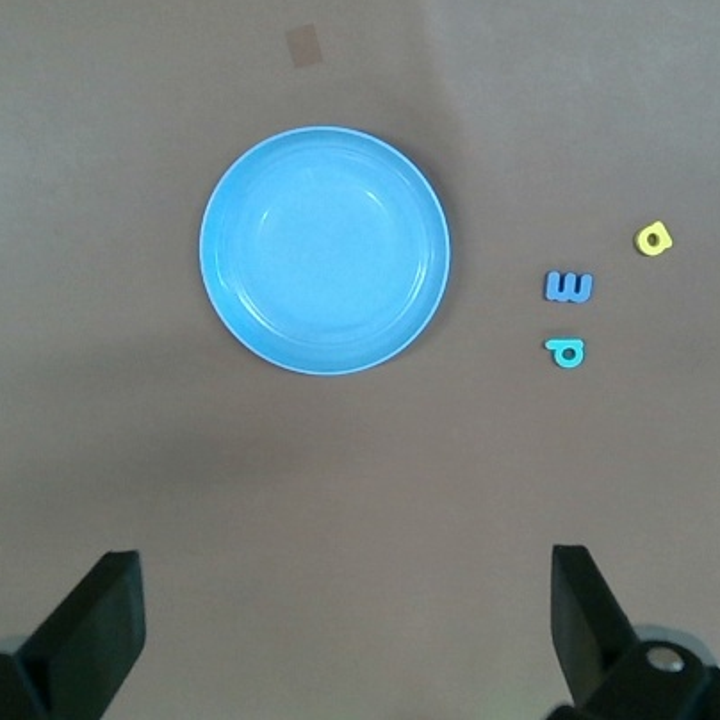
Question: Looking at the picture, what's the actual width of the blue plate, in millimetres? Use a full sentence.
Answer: The span of the blue plate from edge to edge is 197 millimetres.

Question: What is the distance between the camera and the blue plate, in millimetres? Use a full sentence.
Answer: The blue plate is at a depth of 566 millimetres.

